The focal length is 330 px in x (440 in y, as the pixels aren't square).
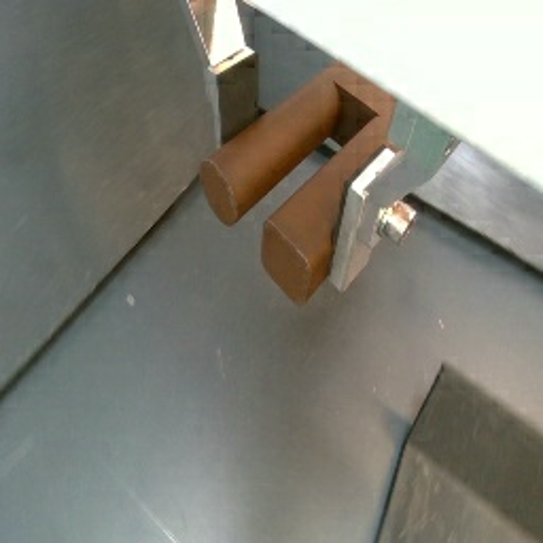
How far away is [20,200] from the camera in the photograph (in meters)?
0.198

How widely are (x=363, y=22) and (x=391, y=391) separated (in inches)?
7.08

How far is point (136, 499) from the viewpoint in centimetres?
17.7

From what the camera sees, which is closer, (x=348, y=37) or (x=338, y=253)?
(x=348, y=37)

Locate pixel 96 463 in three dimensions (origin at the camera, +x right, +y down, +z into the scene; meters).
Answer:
(-0.094, 0.080, 0.184)

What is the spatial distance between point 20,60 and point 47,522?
0.199 m

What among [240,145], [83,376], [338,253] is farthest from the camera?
[83,376]

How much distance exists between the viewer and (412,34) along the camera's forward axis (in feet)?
0.216

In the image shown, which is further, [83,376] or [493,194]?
[493,194]

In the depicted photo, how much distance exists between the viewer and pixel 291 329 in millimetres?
227

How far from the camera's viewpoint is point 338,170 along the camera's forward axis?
0.476 ft

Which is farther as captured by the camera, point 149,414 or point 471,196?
point 471,196

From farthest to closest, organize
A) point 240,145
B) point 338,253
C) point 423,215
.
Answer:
1. point 423,215
2. point 240,145
3. point 338,253

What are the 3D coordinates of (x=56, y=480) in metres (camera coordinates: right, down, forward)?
(-0.114, 0.085, 0.179)

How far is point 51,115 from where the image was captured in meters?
0.210

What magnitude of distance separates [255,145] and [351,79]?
6.6 centimetres

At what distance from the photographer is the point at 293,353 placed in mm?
219

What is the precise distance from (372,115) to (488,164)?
15.0cm

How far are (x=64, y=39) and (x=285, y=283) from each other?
0.197m

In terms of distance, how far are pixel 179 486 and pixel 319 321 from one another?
0.117 m

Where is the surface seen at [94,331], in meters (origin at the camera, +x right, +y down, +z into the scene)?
(-0.113, 0.029, 0.219)

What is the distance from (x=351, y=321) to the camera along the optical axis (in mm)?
232

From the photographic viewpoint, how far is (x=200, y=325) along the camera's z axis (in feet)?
0.739
